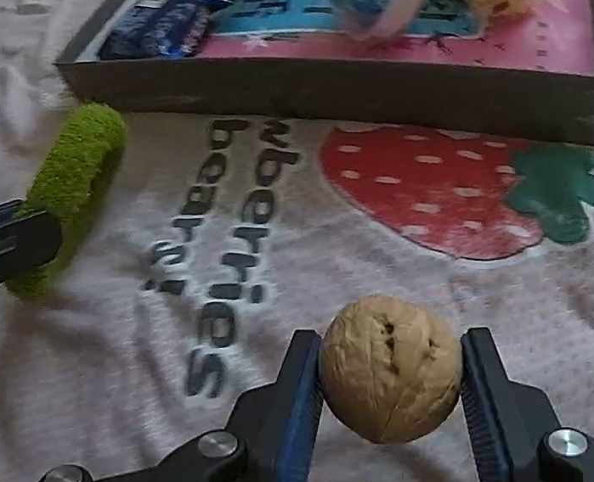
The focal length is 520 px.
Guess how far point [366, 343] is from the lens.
Its depth is about 10 cm.
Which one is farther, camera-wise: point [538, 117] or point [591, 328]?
I'd go with point [538, 117].
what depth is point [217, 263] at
Roughly 20 cm from the viewpoint.
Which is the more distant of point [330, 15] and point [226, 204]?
It's point [330, 15].
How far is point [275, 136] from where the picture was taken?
Estimated at 24 cm.
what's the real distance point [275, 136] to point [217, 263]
Approximately 7 cm.
